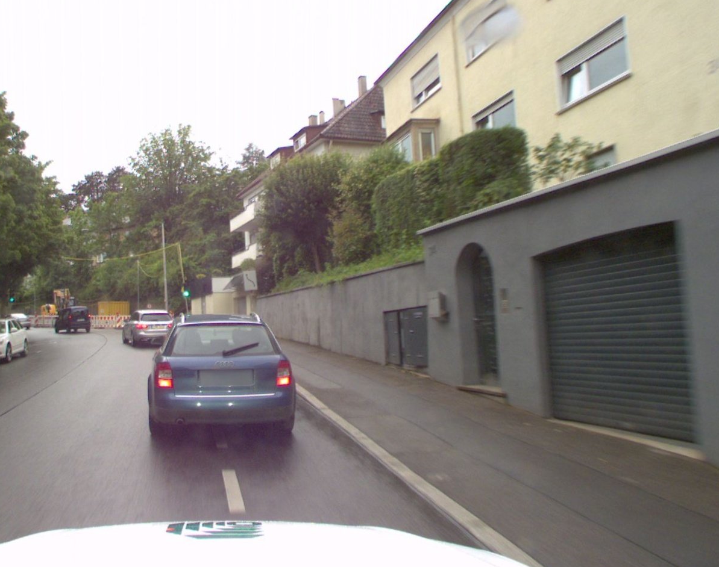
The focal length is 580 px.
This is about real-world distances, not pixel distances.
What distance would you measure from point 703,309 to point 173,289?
43.9 metres

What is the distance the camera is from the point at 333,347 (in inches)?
657

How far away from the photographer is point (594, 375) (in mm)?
7343

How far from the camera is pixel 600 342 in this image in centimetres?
727

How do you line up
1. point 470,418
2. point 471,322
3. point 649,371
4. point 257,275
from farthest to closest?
1. point 257,275
2. point 471,322
3. point 470,418
4. point 649,371

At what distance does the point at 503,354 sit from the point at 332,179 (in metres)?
13.6

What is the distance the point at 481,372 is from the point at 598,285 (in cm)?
298

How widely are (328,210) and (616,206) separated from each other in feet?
50.8

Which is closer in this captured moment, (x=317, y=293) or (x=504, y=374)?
(x=504, y=374)

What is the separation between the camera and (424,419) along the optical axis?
764cm

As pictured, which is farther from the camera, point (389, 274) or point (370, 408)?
point (389, 274)

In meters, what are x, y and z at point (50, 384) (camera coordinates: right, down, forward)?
(-5.99, 1.94, 10.26)

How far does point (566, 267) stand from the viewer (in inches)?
304

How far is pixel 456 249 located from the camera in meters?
9.89

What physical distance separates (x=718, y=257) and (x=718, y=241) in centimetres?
13

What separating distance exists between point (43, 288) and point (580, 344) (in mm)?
69697

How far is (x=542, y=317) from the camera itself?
26.5 ft

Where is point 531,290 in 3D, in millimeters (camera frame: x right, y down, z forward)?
(2002, 92, 8109)

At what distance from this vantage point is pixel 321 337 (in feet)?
58.1

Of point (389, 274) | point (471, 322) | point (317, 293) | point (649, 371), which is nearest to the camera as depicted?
point (649, 371)

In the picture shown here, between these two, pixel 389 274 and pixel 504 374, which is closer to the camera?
pixel 504 374

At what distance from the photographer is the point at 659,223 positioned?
259 inches

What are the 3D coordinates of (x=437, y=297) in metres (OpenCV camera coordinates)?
(1.14, 0.24, 10.22)
